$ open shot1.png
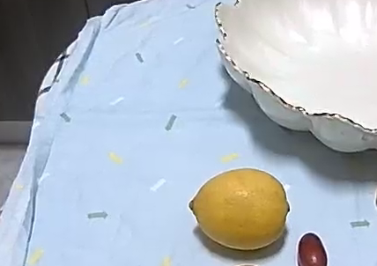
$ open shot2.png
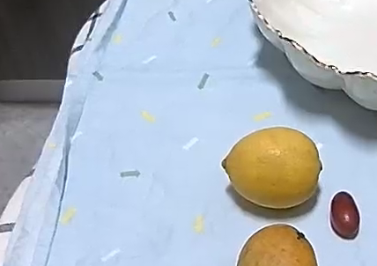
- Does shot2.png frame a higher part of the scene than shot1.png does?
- no
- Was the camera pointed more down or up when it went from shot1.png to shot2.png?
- down
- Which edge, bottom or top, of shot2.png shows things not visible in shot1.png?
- bottom
